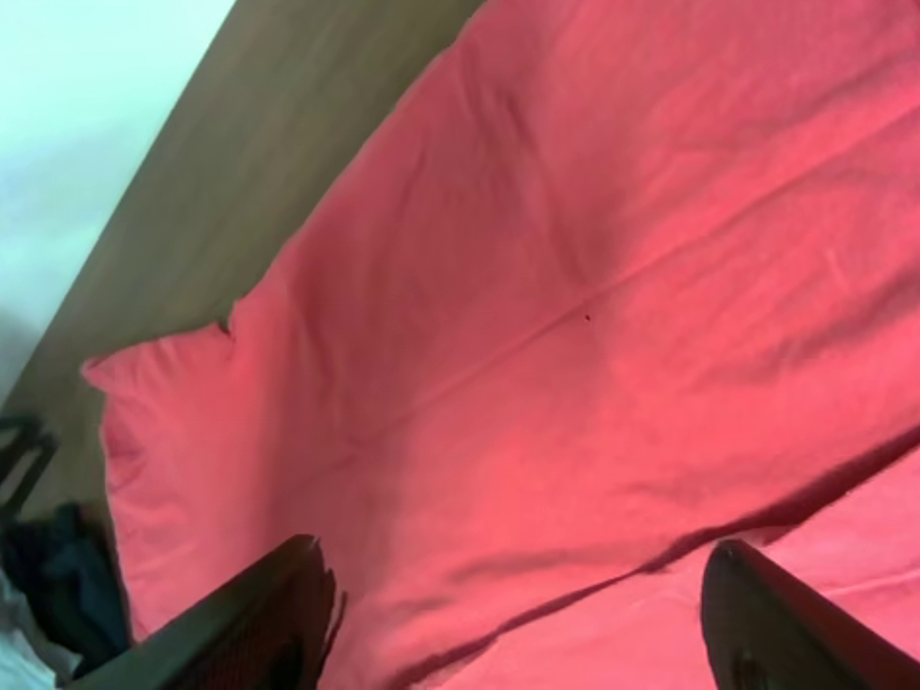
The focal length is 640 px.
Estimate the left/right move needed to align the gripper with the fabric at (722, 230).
Right 3.1 in
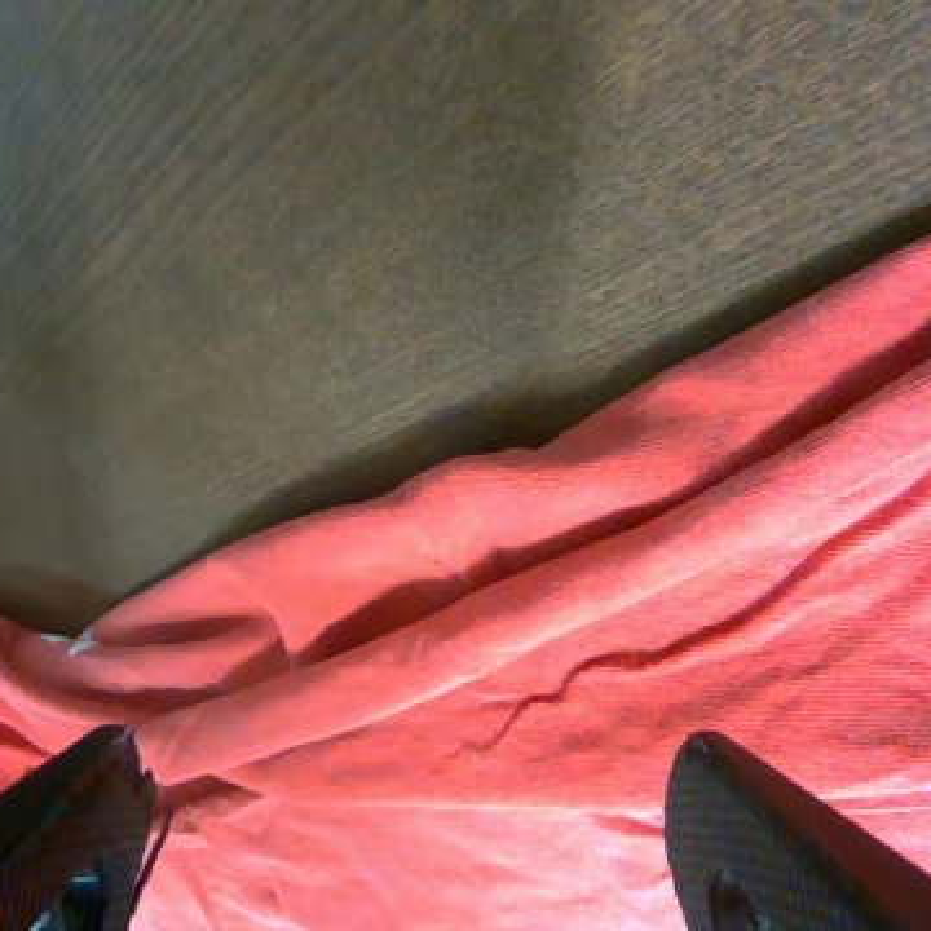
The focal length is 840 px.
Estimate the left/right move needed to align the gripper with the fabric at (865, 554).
Right 3.3 in
